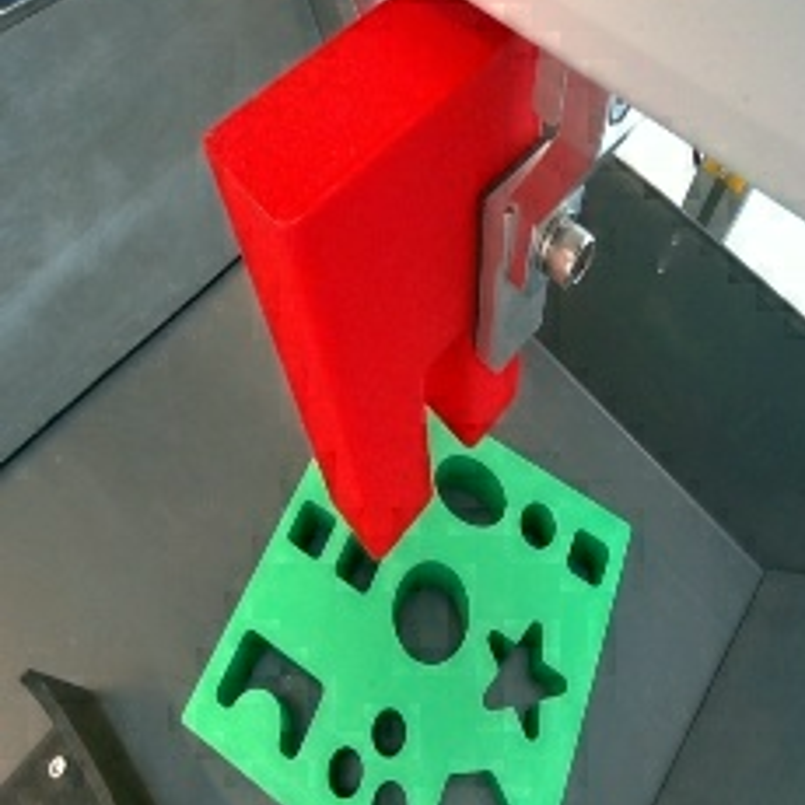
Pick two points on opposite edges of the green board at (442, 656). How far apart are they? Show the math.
Physical size ≈ 23.0 cm
Opposite edges: (259, 565), (578, 724)
Size in pixels = sqrt((578 - 259)^2 + (724 - 565)^2) = 356 px
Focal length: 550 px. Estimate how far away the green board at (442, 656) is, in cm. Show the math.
Depth = focal length * physical size / size in pixels = 550 * 23.0 / 356 = 35.5 cm
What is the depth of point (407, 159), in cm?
10.1
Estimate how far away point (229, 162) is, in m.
0.100
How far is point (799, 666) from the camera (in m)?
0.382
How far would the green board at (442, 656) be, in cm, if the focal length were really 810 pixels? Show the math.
Depth = focal length * physical size / size in pixels = 810 * 23.0 / 356 = 52.3 cm
